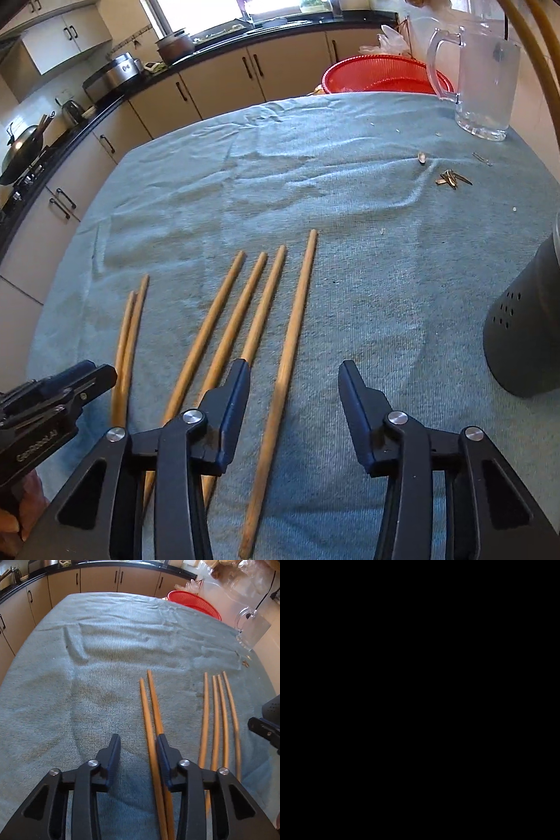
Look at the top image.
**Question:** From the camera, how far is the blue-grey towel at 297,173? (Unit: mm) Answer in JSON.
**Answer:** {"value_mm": 249}

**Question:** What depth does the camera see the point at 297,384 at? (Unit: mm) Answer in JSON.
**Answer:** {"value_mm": 149}

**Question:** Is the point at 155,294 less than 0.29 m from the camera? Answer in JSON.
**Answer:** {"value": true}

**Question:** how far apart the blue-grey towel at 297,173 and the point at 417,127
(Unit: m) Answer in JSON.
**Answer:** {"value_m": 0.173}

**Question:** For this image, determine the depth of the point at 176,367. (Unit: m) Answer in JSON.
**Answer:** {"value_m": 0.175}

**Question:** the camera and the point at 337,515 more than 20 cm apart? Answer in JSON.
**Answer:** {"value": false}

